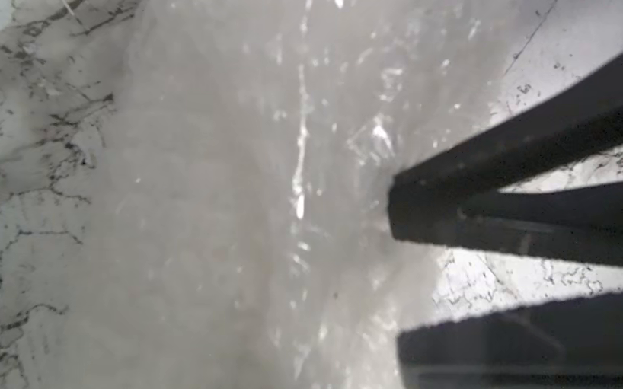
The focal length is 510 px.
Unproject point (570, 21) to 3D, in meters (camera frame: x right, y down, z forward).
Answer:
(0.116, -0.073, 0.226)

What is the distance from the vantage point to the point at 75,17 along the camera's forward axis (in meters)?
0.142

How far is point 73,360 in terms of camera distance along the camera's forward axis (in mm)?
144

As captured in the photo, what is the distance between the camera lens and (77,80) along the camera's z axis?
0.143 meters

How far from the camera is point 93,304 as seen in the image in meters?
0.145

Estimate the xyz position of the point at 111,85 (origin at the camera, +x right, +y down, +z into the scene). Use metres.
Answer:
(-0.059, -0.030, 0.146)

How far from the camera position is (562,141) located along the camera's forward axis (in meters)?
0.090

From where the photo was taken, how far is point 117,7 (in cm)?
14.6

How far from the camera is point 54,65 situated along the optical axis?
14.0 centimetres

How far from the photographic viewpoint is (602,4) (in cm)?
23.6

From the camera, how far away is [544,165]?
9.4 cm
